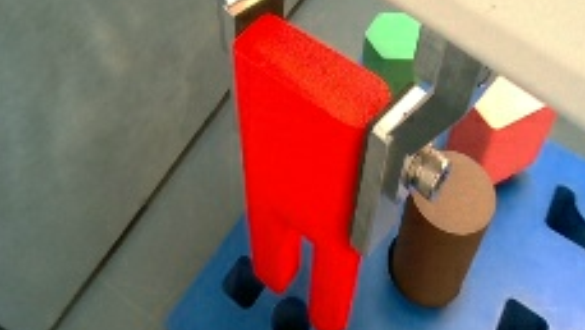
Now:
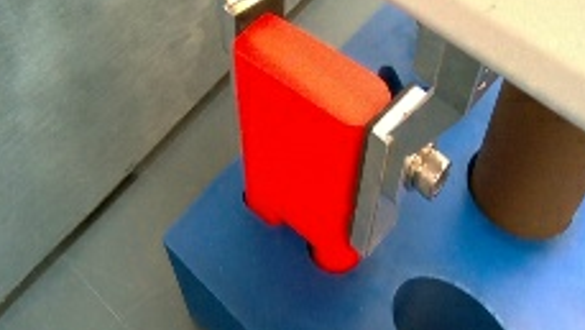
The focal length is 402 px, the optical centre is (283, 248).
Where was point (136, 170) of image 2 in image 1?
[147, 203]
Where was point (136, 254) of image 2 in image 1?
[156, 268]
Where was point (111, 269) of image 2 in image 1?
[138, 282]
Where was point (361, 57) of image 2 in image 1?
hidden
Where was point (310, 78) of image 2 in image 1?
moved
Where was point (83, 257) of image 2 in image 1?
[114, 275]
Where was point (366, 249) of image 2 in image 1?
moved
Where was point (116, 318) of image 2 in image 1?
[147, 318]
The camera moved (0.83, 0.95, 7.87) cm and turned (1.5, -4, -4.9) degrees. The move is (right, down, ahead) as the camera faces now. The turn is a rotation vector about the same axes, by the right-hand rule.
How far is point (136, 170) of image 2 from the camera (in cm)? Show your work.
In image 1: (147, 203)
Lens distortion: small, but non-square pixels can throw off triangulation
Depth by eye ≈ 25.5 cm
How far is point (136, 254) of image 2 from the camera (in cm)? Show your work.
In image 1: (156, 268)
Lens distortion: small
Without the rotation = (156, 268) rotated by (-1.5, 4, 4.9) degrees = (184, 269)
Parallax in x = 184 − 136 = 48 px
Pixels from centre = 184 − 283 = -99 px
Depth = (focal length × move right − pixels from centre × move ahead) / parallax = (402 × 0.83 − (-99) × 7.87) / 48 = (333.66 − (-779.13)) / 48 = 1112.79 / 48 = 23.2 cm
